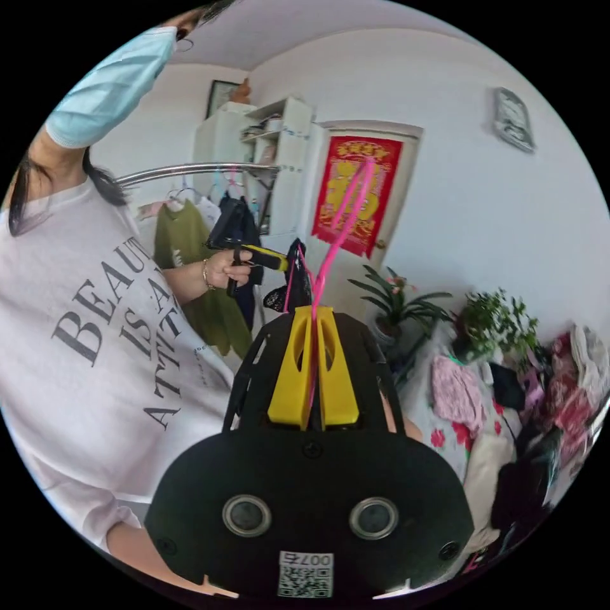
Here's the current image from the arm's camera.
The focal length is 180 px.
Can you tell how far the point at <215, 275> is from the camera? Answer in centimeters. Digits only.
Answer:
33.3
